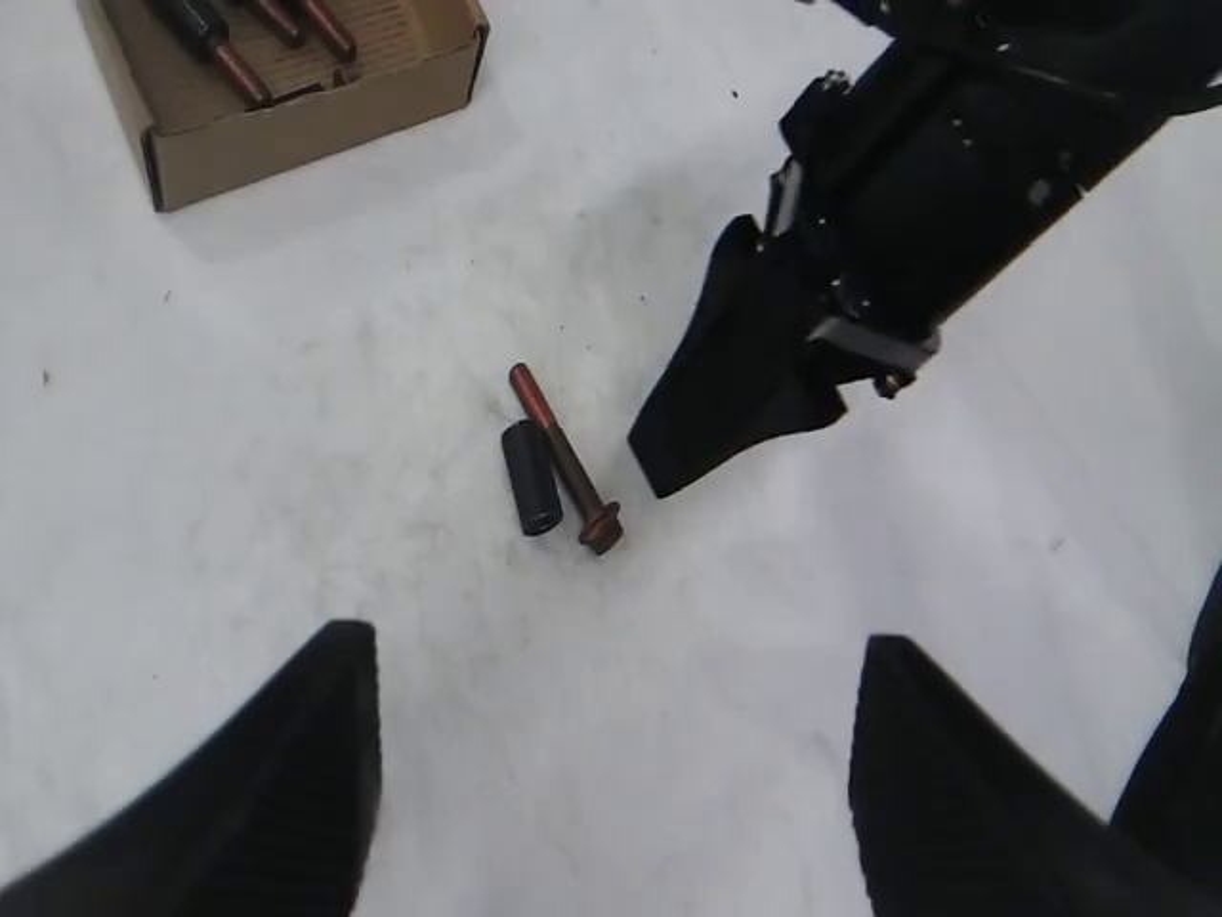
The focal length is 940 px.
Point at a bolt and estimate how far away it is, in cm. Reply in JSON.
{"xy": [562, 461], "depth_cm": 36.4}
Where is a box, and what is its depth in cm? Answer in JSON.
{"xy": [285, 119], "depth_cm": 35.8}
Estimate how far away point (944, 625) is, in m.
0.393
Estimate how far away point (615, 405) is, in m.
0.398
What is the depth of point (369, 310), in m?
0.386
